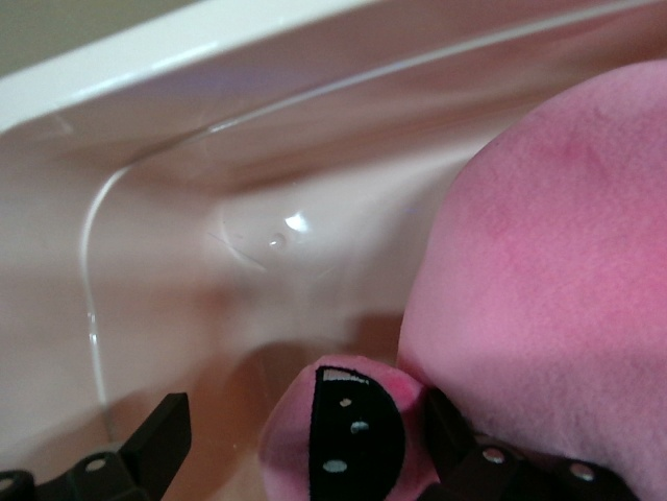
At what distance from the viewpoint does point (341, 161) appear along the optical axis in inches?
8.54

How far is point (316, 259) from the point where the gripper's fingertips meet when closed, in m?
0.087

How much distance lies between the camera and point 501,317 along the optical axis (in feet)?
0.382

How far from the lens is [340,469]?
0.420ft

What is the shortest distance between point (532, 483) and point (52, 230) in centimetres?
16.4

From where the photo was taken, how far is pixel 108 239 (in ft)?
0.523

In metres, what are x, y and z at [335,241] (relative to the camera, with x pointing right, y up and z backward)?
(-0.001, 0.006, -0.227)

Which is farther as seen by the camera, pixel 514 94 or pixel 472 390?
pixel 514 94

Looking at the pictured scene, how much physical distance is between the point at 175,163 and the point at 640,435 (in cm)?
17.0

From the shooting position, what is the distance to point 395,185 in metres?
0.217

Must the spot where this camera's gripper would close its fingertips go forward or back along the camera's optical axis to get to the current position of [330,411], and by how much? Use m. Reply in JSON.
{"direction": "back", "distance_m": 0.033}

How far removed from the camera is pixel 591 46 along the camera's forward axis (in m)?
0.125

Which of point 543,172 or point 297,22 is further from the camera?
point 543,172

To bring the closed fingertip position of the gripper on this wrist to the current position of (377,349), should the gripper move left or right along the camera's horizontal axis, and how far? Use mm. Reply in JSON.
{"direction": "right", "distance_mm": 35}

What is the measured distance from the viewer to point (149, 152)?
5.46 inches

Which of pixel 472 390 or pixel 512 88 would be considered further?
pixel 512 88

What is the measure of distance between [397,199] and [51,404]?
173mm

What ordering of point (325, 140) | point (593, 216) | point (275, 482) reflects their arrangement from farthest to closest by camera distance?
1. point (325, 140)
2. point (275, 482)
3. point (593, 216)

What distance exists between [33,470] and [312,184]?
16.6cm

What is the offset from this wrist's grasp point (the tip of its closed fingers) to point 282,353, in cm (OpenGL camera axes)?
(-2.1, 0.0, -7.6)

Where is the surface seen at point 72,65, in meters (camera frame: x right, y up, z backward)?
(-0.060, 0.043, -0.091)

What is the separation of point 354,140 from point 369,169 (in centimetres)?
1.9

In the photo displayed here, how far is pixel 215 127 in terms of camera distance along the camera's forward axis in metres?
0.129

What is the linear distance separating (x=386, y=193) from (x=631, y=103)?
12.3 centimetres

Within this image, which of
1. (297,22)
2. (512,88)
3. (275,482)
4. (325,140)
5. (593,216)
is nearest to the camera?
(297,22)

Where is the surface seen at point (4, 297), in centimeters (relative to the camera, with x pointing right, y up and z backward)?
(-10.4, -1.4, -12.5)

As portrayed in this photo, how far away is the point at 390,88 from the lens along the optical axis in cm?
12.6
